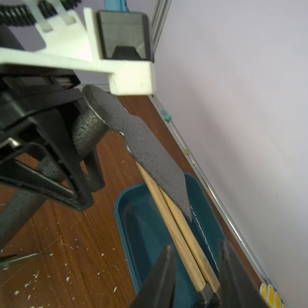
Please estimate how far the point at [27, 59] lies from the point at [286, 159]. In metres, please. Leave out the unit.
0.464

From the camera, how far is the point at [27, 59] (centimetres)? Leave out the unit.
11.5

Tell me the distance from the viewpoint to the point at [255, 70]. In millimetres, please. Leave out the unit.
379

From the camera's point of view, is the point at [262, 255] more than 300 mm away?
yep

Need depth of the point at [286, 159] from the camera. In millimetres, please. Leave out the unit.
362

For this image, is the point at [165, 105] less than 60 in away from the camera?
yep

